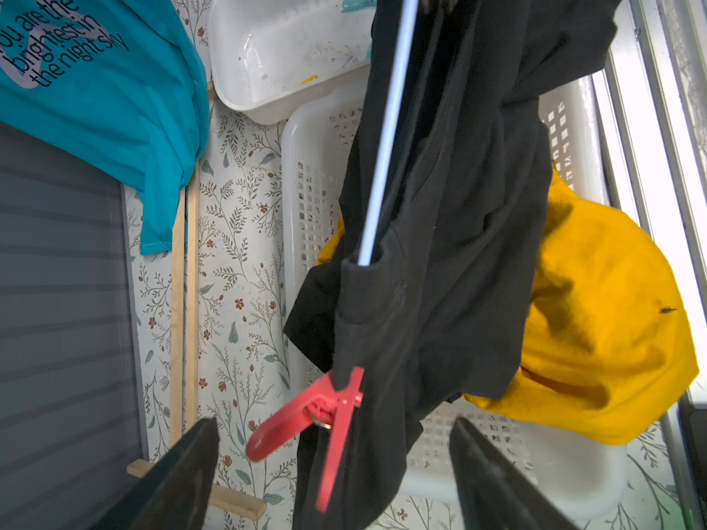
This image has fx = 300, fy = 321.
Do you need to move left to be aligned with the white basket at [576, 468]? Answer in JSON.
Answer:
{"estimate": false}
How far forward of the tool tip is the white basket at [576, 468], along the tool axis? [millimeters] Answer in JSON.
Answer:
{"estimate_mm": 74}
